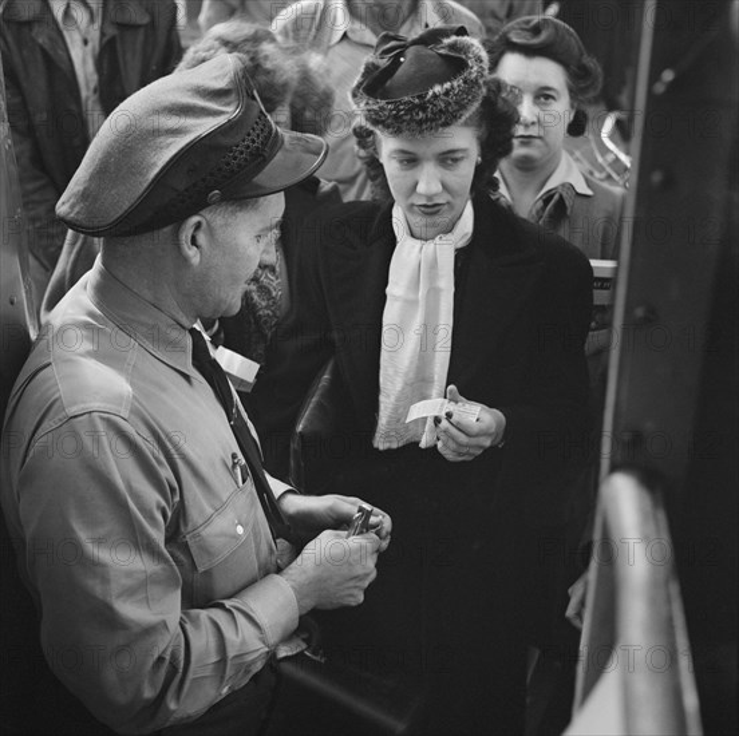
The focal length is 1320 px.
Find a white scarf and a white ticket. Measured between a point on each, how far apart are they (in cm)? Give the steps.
White scarf: pixel (418, 328), depth ≈ 221.8 cm
White ticket: pixel (442, 410), depth ≈ 219.5 cm
Difference across the image ≈ 14.2 cm
Depth difference = 221.8 - 219.5 = 2.3 cm
Total distance = √(difference across the image² + depth difference²) = √(14.2² + 2.3²) = 14.4 cm
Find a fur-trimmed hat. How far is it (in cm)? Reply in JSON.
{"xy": [421, 80], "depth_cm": 210.6}
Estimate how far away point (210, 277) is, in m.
1.847
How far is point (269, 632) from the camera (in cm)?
187.9
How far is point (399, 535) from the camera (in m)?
2.276
